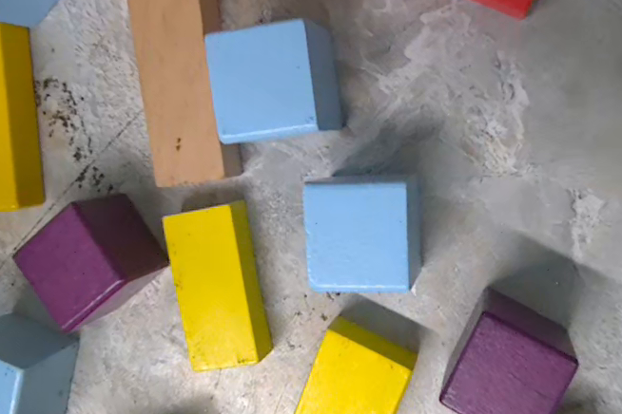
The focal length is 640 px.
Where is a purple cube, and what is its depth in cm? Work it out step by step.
Pixel: (89, 258)
Endpoints: (59, 212), (121, 304)
Size in the image = sqrt((121 - 59)^2 + (304 - 212)^2) = 111 px
Actual size: about 3.2 cm
Depth = focal length * actual size / size in the image = 640 * 3.2 / 111 = 18.5 cm
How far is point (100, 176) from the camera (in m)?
0.23
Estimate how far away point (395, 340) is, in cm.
21.3
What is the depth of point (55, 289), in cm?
20.1
